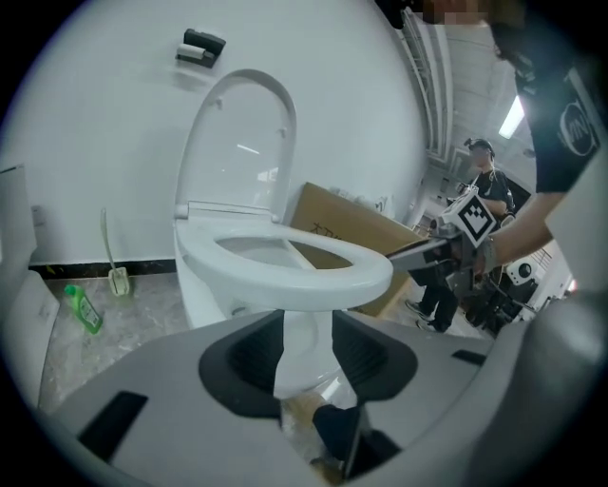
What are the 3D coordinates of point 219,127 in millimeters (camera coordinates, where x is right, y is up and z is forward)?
(-262, 355, 334)

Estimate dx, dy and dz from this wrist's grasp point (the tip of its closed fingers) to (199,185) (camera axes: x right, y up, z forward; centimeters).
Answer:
(-33.3, 22.9, 25.6)

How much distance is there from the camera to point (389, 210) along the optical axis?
2.04m

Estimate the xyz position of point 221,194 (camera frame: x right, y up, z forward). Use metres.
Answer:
(-0.277, 0.162, 0.427)

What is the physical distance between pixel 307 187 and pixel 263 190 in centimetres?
45.2

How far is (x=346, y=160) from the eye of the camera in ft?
3.45

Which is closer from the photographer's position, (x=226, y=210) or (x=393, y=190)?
(x=226, y=210)

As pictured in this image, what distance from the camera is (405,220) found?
11.815ft

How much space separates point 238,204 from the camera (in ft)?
1.58

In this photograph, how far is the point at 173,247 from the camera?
59.6 centimetres

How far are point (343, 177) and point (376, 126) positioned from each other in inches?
24.90

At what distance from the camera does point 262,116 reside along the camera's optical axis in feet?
1.33

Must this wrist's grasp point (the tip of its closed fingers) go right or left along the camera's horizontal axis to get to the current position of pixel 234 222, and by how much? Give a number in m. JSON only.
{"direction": "left", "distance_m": 0.241}

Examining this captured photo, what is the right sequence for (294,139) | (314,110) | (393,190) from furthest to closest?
1. (393,190)
2. (314,110)
3. (294,139)

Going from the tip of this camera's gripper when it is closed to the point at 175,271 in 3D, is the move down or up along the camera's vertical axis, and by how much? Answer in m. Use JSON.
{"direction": "down", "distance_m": 0.109}

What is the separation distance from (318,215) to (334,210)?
0.381 ft

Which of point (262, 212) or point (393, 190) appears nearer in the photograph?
point (262, 212)

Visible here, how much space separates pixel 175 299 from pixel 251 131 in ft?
2.62

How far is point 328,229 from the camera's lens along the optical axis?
79.6 cm

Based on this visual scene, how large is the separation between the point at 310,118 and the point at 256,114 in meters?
0.46

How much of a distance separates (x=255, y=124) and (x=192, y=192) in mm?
314

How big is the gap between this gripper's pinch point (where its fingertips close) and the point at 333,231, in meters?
0.69

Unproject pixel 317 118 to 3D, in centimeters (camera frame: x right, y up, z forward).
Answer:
(7.8, 76.0, 71.2)

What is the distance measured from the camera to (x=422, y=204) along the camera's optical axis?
3.42 m

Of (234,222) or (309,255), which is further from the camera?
(309,255)

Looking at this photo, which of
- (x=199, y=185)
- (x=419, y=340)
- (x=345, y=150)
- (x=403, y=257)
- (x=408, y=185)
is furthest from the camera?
(x=408, y=185)

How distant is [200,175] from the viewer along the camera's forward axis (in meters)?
0.36
